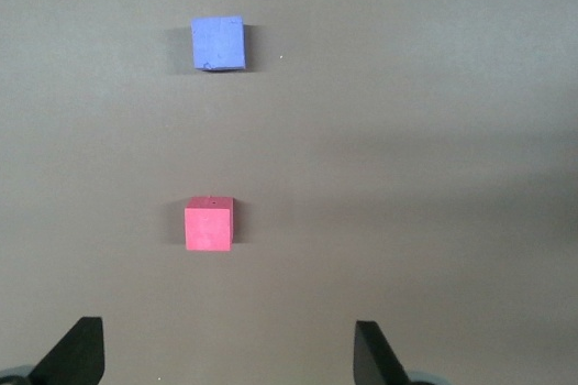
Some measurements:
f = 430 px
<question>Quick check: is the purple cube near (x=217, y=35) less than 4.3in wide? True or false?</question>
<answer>true</answer>
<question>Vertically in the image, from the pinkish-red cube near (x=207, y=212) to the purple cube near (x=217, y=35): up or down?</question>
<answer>up</answer>
